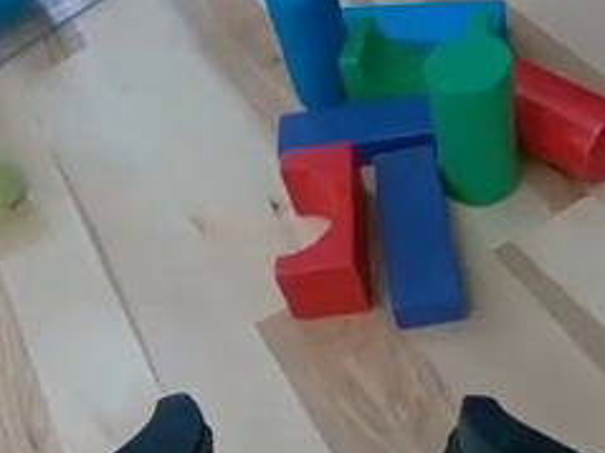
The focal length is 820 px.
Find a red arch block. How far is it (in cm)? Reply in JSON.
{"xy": [320, 274], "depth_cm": 28.9}
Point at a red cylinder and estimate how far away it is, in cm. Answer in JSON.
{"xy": [578, 127], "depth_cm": 29.3}
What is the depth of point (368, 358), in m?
0.29
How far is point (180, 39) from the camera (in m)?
0.44
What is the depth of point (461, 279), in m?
0.30
